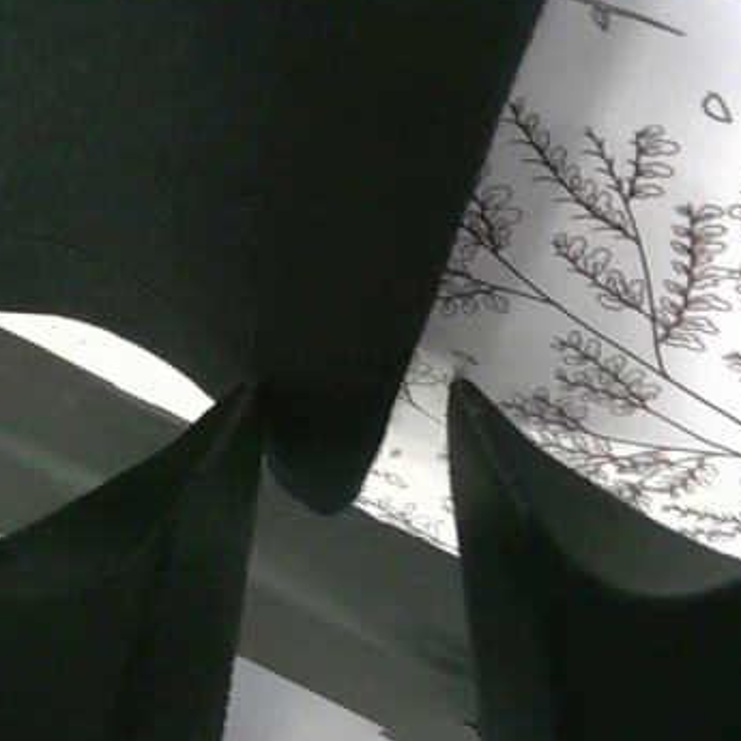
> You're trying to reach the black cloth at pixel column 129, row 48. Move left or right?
left
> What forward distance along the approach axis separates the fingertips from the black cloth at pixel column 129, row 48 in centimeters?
1.7 centimetres
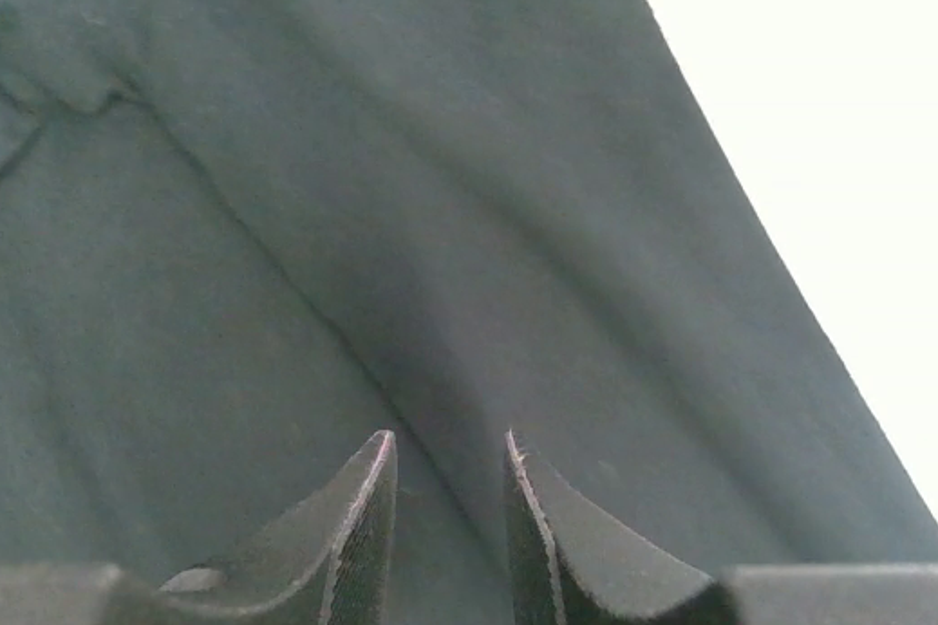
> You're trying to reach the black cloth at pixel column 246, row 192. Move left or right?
left
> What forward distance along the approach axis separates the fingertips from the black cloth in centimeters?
6.4 centimetres
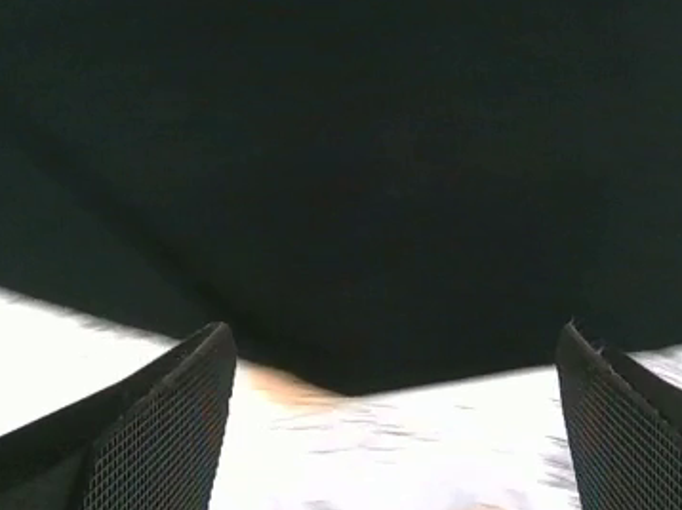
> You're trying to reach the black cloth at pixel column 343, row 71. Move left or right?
left
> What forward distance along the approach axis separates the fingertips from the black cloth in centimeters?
9.4 centimetres
